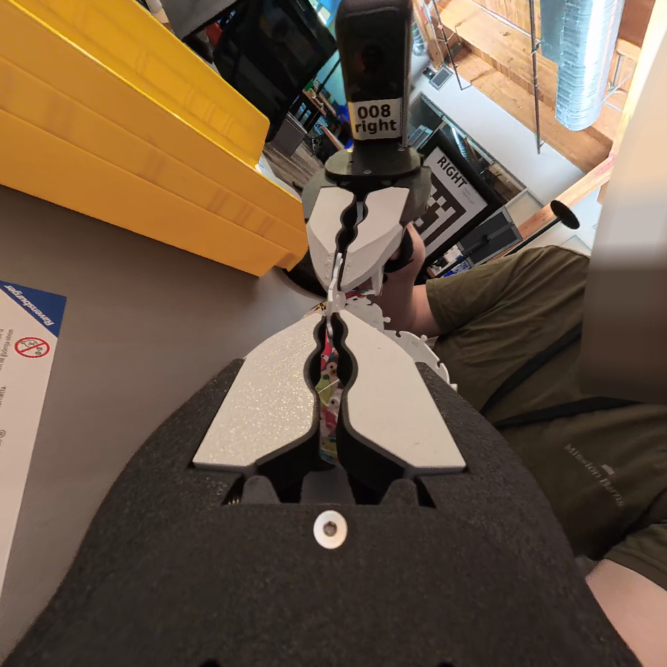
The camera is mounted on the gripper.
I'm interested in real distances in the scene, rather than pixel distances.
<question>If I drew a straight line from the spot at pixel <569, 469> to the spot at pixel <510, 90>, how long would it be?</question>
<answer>706.4 cm</answer>
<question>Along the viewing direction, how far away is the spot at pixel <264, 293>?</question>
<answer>31.0 cm</answer>
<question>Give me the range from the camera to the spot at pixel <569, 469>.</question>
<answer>33.7 cm</answer>
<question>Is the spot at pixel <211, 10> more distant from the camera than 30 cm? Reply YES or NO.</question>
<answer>YES</answer>
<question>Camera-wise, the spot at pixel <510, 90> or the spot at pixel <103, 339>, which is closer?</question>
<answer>the spot at pixel <103, 339></answer>
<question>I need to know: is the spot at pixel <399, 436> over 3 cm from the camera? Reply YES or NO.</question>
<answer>YES</answer>
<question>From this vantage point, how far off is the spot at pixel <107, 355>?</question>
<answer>16.0 cm</answer>
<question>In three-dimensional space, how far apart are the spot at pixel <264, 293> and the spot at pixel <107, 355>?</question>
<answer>16.9 cm</answer>
